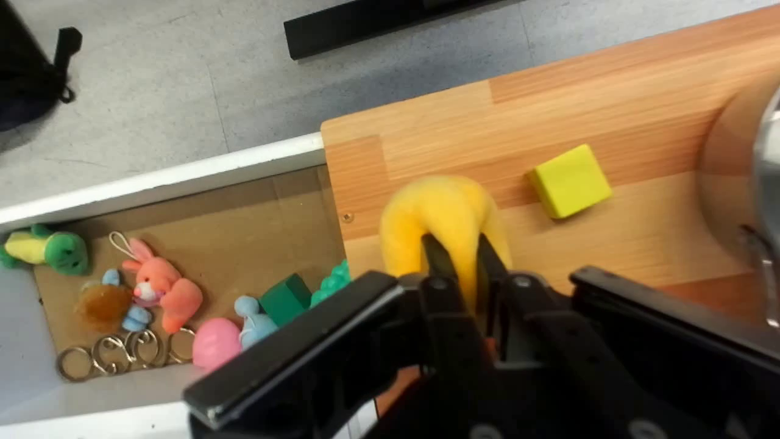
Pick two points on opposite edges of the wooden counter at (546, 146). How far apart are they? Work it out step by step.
Real size ≈ 21.9 cm
Edge pixels: (320, 129), (750, 162)
Size in the image = √((750 − 320)² + (162 − 129)²) = 431 px
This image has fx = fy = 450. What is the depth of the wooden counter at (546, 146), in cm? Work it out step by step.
Depth = focal length × real size ÷ size in the image = 450 × 21.9 ÷ 431 = 22.9 cm
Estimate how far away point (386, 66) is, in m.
0.837
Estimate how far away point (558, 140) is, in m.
0.256
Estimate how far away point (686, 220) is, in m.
0.249
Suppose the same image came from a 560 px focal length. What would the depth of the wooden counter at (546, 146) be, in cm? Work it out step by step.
Depth = focal length × real size ÷ size in the image = 560 × 21.9 ÷ 431 = 28.5 cm
